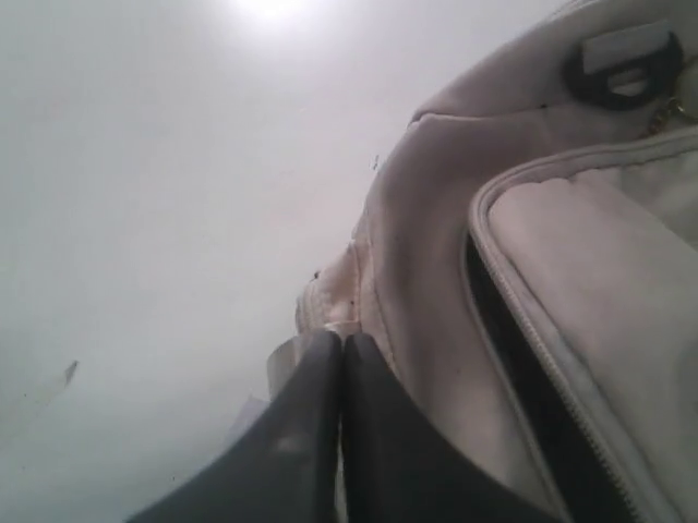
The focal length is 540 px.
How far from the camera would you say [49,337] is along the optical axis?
13.15 inches

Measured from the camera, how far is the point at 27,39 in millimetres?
474

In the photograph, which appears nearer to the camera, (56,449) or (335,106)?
(56,449)

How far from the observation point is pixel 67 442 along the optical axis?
302 mm

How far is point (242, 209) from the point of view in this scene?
369mm

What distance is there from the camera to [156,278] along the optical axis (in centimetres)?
34.8

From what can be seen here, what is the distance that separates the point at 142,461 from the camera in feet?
0.96

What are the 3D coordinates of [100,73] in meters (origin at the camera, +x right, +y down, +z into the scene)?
(-0.204, -0.136, 0.448)

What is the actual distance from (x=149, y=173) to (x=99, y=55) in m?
0.14

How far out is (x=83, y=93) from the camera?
0.44 m

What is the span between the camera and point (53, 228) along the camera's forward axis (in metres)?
0.37

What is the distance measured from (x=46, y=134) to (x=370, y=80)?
254 mm

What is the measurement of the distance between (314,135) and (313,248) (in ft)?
0.32

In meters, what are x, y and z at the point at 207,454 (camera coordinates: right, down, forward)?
(-0.076, 0.117, 0.293)

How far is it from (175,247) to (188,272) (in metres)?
0.02

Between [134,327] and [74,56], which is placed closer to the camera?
[134,327]

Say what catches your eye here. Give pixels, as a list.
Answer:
- black D-ring (622, 69)
